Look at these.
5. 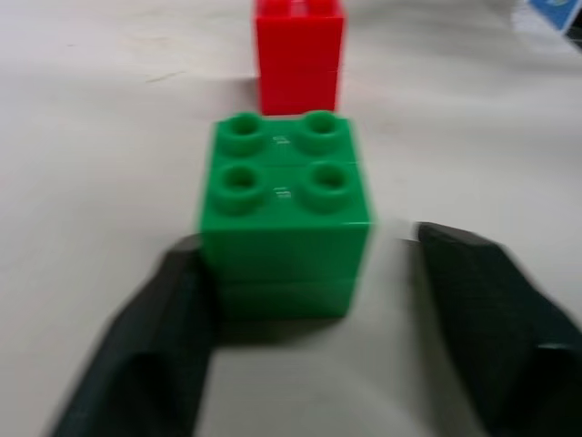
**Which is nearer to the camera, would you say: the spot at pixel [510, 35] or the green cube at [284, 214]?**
The green cube at [284, 214].

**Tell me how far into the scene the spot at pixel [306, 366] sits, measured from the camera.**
3.0 in.

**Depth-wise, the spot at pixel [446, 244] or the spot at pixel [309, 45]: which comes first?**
The spot at pixel [446, 244].

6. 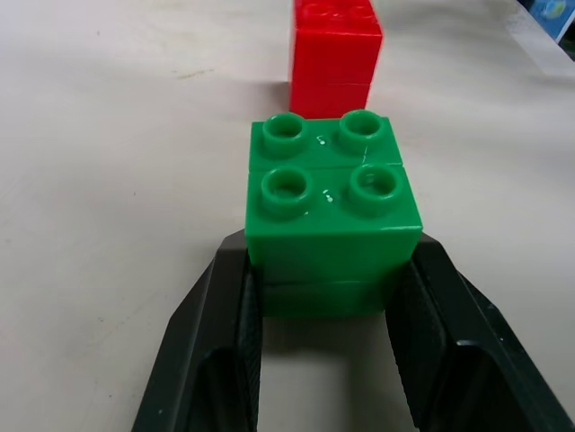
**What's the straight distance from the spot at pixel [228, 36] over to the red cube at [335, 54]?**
3.3 in.

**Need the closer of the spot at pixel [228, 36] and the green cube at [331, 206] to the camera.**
The green cube at [331, 206].

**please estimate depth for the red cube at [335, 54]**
4.6 in.

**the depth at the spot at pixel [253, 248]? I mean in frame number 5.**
2.7 in.

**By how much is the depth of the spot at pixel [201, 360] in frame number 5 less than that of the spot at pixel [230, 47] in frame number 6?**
3.9 in.

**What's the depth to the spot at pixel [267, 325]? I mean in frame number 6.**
3.2 in.

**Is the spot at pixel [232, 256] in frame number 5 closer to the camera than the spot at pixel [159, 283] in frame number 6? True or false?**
True.

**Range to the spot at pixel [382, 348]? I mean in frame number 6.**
3.2 in.

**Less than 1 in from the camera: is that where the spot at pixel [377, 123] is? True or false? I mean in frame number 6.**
False.

